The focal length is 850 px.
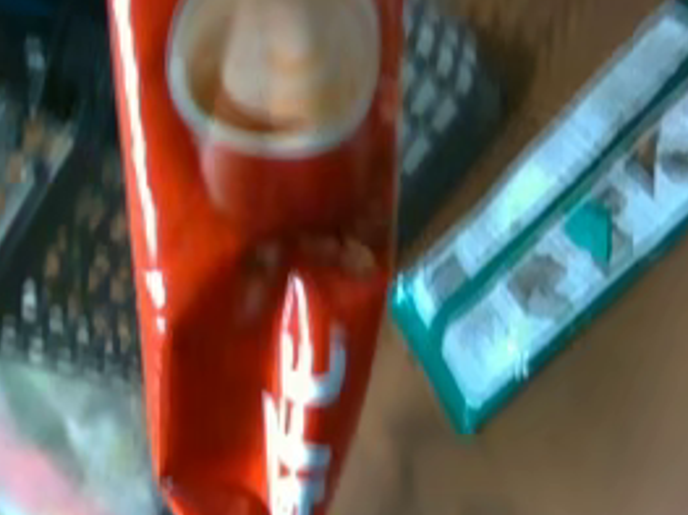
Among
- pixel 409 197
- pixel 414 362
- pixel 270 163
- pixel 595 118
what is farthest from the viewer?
pixel 409 197

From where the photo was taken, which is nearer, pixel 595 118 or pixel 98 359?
pixel 595 118

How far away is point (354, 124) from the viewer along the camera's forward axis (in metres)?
0.076

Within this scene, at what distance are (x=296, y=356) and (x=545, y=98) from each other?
579 millimetres

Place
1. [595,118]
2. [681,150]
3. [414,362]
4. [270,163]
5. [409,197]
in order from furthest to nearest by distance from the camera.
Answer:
1. [409,197]
2. [414,362]
3. [595,118]
4. [681,150]
5. [270,163]

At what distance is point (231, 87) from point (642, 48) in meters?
0.535

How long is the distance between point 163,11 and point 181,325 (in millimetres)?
28

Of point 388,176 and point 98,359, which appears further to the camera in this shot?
point 98,359

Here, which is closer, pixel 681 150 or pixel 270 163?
pixel 270 163

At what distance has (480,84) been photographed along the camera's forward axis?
62.7 centimetres

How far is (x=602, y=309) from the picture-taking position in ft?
1.641

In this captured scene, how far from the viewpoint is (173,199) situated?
0.076m

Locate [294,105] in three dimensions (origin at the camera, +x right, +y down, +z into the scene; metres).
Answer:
(-0.004, -0.013, 0.074)

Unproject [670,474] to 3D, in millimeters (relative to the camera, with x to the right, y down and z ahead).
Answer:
(158, 107, 426)

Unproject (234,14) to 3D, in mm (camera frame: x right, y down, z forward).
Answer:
(-9, -20, 72)

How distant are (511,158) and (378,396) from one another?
19.3 cm

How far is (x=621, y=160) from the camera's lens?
0.523 metres

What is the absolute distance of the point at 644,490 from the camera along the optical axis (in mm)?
431

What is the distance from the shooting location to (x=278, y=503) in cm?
7.8

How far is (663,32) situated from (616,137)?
7.5cm

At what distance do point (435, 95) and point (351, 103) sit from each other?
0.540 metres

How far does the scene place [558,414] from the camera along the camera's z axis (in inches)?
19.28

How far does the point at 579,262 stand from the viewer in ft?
1.669
